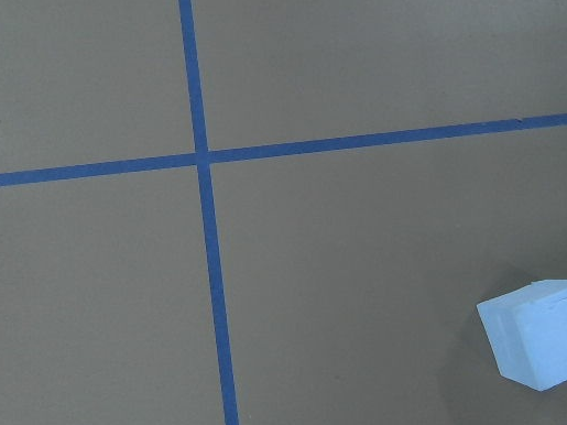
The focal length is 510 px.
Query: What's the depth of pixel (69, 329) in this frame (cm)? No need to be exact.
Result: Somewhere near 40cm.
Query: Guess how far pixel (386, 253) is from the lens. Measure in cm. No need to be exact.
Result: Its depth is about 41cm.
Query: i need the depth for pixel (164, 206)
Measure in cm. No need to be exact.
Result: Estimated at 41cm.
